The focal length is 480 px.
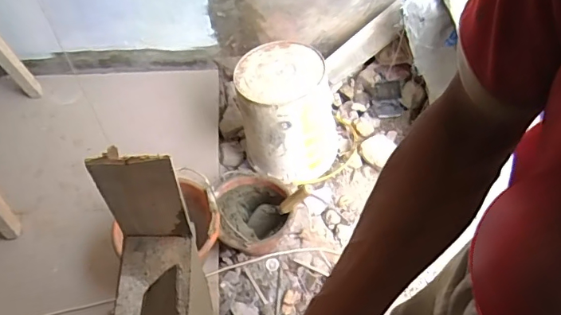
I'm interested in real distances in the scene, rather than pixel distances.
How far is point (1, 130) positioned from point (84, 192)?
0.525 m

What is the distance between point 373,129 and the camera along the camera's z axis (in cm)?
168.8

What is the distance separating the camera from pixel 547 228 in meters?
0.309

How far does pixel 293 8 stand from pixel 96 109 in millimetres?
805

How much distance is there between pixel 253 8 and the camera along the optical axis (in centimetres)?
167.7

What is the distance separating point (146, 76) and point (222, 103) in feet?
1.027

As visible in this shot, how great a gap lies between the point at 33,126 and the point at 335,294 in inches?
67.71

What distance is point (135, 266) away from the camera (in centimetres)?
81.1

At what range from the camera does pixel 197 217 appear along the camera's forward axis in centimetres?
135.8

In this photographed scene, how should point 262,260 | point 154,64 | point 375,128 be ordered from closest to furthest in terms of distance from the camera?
point 262,260 < point 375,128 < point 154,64

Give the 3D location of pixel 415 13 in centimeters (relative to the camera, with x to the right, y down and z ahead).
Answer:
(42.7, -45.5, 152.3)

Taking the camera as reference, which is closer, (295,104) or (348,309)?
(348,309)

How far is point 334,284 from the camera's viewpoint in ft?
1.244

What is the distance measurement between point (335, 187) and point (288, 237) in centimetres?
23.8

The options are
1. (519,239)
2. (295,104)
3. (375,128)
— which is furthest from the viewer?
(375,128)

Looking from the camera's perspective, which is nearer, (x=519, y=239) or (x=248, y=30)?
(x=519, y=239)

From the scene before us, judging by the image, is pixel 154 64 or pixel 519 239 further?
pixel 154 64

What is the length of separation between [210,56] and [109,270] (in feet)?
2.957

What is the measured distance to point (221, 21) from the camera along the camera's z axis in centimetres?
171.6

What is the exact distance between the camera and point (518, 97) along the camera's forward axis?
317mm

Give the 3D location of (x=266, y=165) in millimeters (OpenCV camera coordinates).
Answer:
(-45, 27, 1548)

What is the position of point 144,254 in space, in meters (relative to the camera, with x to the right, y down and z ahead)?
(-0.233, 0.166, 0.826)

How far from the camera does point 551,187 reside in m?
0.290
